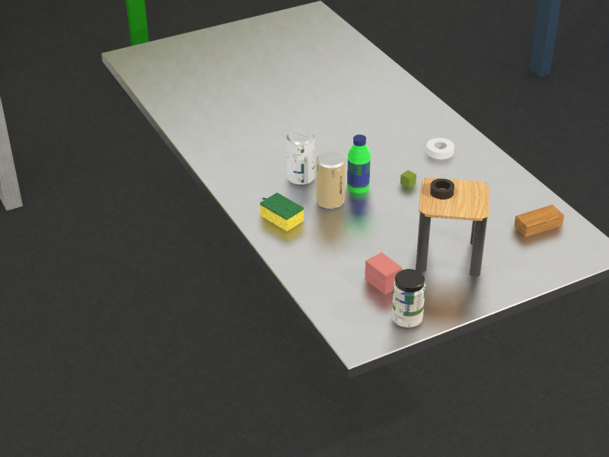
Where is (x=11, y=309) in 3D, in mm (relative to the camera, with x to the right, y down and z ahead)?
(-936, 259, 3446)

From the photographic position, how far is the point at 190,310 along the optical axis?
3.440 meters

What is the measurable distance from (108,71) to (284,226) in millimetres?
2453

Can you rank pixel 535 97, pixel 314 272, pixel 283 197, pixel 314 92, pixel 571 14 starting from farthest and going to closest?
1. pixel 571 14
2. pixel 535 97
3. pixel 314 92
4. pixel 283 197
5. pixel 314 272

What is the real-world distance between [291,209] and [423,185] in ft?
1.048

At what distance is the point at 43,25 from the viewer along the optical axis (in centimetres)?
500.2

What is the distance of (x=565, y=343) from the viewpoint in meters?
3.310

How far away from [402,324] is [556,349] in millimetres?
1264

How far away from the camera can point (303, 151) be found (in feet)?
8.269

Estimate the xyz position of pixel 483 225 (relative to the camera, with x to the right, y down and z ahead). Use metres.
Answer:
(0.369, -0.006, 2.227)

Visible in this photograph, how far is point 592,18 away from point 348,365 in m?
3.424

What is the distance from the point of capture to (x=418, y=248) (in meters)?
2.292

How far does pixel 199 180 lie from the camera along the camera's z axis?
2.617m

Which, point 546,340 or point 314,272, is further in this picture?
point 546,340

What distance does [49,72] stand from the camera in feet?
15.263

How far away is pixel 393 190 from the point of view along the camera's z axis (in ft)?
8.417
